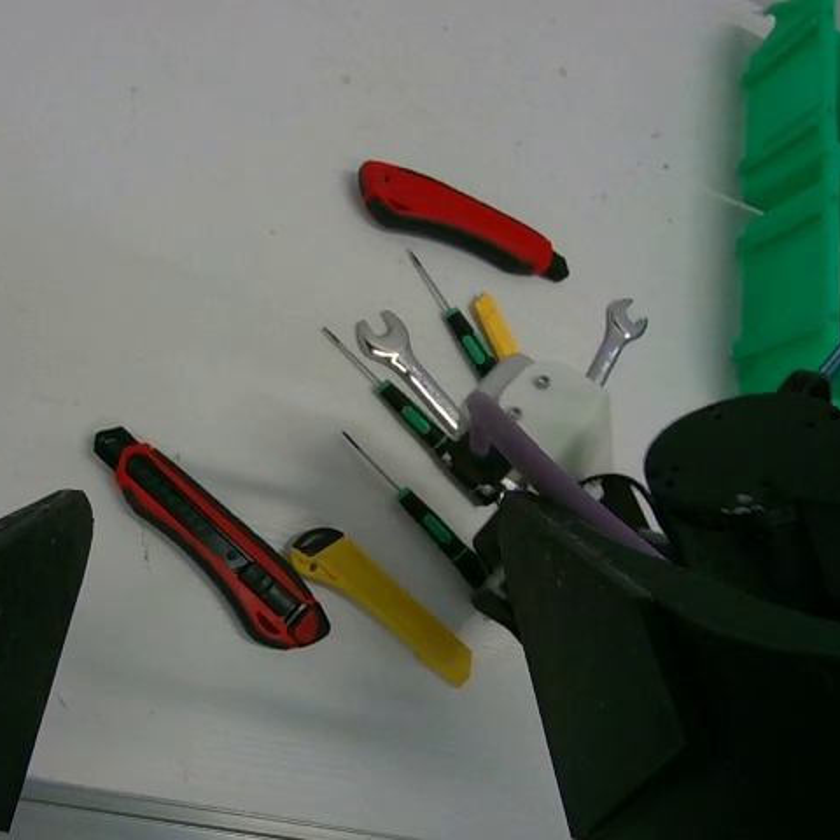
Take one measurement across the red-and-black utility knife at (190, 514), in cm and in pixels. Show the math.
Real size ≈ 15.2 cm
Edge pixels: (110, 429), (310, 642)
Apparent size = √((310 - 110)² + (642 - 429)²) = 292 px
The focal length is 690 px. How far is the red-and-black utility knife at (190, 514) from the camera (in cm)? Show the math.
Depth = focal length · real size / apparent size = 690 · 15.2 / 292 = 35.9 cm
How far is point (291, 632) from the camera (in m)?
0.352
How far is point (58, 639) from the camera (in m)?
0.132
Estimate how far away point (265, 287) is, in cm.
41.0
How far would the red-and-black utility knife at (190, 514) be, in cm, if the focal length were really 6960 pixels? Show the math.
Depth = focal length · real size / apparent size = 6960 · 15.2 / 292 = 362.3 cm
